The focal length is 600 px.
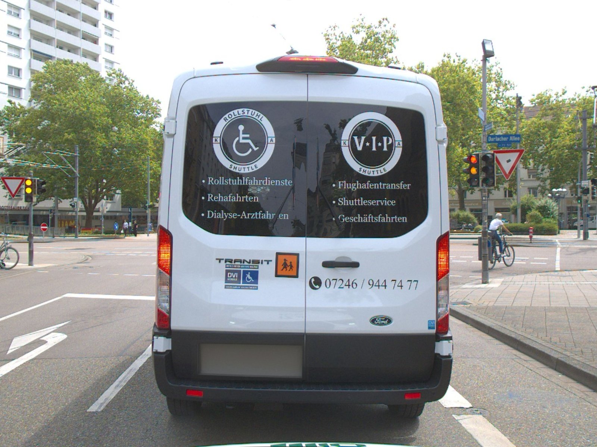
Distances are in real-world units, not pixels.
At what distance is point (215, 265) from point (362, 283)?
93 cm

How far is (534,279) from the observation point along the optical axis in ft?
51.7

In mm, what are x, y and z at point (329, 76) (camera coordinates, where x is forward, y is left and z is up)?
(3920, -203, 913)

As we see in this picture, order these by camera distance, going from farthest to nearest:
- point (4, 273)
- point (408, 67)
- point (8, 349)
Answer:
point (4, 273)
point (8, 349)
point (408, 67)

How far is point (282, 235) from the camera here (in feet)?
12.5

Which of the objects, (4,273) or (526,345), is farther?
(4,273)

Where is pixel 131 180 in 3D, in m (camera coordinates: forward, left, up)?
(74.54, 20.76, 5.15)

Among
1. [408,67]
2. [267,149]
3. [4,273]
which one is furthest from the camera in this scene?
[4,273]

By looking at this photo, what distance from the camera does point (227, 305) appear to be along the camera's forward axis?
370 centimetres

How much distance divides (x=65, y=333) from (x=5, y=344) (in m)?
0.91

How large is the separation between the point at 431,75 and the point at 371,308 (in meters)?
1.52

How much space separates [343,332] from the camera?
146 inches

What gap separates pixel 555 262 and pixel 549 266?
4.59 ft

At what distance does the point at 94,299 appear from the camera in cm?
1239

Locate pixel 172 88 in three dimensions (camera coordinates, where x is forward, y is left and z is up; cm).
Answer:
(376, 79, 81)

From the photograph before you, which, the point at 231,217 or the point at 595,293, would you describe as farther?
the point at 595,293

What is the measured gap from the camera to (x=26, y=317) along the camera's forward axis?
10.2 metres

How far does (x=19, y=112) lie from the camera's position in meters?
78.3

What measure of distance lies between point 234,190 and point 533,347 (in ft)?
16.1

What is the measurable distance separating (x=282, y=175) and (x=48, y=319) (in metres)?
7.54

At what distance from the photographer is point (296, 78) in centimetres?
390

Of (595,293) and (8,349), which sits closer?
(8,349)

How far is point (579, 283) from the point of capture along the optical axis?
14.4 meters
